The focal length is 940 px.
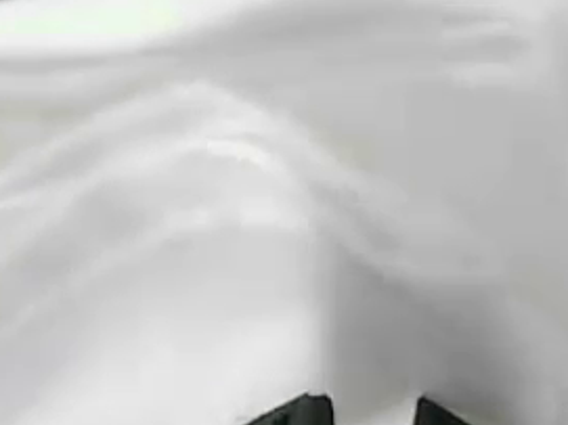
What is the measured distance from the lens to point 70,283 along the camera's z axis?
0.14 meters

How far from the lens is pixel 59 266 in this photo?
0.13m

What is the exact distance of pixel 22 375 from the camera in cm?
14.6

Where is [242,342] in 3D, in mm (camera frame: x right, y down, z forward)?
(-6, 18, 134)

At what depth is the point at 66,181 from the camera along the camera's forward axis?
12.7 cm

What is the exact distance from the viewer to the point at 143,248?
13.0cm

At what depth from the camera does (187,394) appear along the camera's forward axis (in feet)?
0.46

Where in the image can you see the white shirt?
[334, 84]

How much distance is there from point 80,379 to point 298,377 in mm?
34

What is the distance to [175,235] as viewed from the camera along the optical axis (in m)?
0.13

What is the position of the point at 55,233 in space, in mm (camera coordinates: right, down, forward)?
(-30, 3, 131)

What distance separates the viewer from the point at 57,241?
132 millimetres
